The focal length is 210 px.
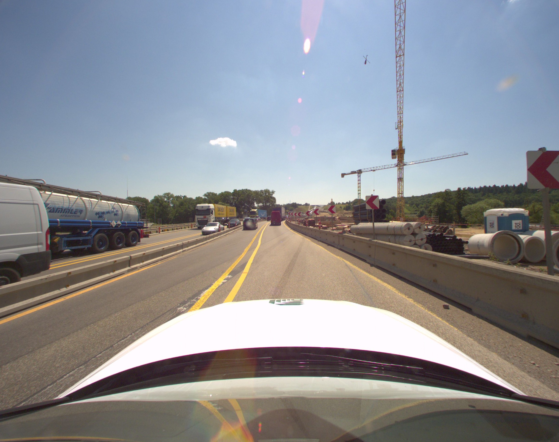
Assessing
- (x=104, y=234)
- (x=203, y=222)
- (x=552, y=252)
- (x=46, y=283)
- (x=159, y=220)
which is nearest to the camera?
(x=46, y=283)

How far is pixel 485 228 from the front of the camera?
35.8ft

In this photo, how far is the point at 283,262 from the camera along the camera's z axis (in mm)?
7452

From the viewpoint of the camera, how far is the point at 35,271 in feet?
16.3

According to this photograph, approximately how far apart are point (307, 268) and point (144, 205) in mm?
13933

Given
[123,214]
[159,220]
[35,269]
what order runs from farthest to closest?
[159,220] > [123,214] > [35,269]

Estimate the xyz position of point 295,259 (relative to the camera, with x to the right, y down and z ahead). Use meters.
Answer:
(0.48, 1.51, 8.04)

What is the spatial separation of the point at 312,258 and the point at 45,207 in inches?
315

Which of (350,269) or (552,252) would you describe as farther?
(552,252)

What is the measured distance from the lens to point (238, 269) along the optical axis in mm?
6448

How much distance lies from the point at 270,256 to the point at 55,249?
637 cm

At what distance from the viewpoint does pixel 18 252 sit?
4.63 metres

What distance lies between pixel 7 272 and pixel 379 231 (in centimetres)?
1131

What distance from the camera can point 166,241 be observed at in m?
16.8

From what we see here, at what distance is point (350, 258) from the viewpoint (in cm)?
796

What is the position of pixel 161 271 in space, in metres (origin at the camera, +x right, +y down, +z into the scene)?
(-3.83, 1.61, 6.57)

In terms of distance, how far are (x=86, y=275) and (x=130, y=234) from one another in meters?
9.72

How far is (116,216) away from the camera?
12.6m

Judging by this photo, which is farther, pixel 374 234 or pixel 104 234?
pixel 104 234

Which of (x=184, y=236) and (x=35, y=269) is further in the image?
(x=184, y=236)

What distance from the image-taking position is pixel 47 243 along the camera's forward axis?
17.1ft

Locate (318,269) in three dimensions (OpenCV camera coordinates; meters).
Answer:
(1.05, 1.48, 6.30)

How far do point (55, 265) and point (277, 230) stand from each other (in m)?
22.8
